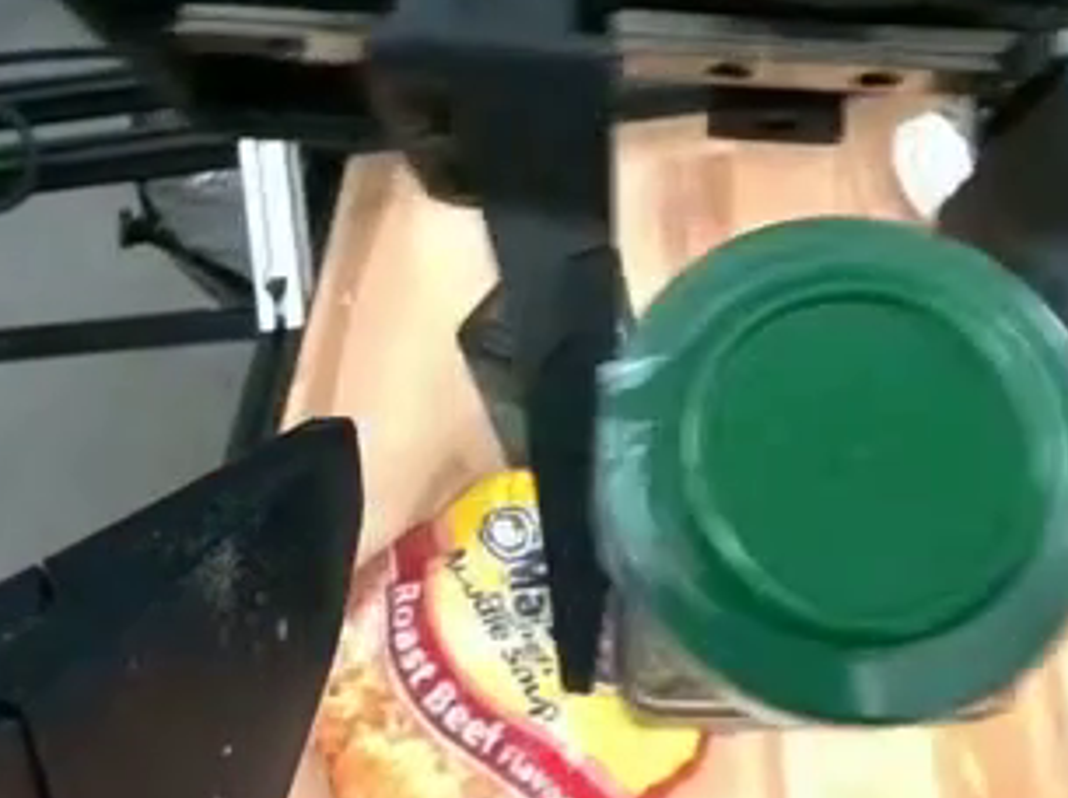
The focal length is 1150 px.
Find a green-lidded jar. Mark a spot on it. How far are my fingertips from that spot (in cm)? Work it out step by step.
Where the fingertips would meet: pixel (758, 477), depth ≈ 10.9 cm
Green-lidded jar: pixel (856, 449), depth ≈ 9.7 cm
Forward = object depth - fingertip depth = 9.7 - 10.9 = -1.2 cm
Right of the fingertips ≈ 0.7 cm
Down from the fingertips ≈ -0.4 cm
Total distance = sqrt(forward^2 + right^2 + down^2) = sqrt((-1.2)^2 + 0.7^2 + (-0.4)^2) = 1.4 cm
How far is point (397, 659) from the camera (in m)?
0.334
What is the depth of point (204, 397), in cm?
159.7
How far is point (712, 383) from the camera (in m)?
0.099
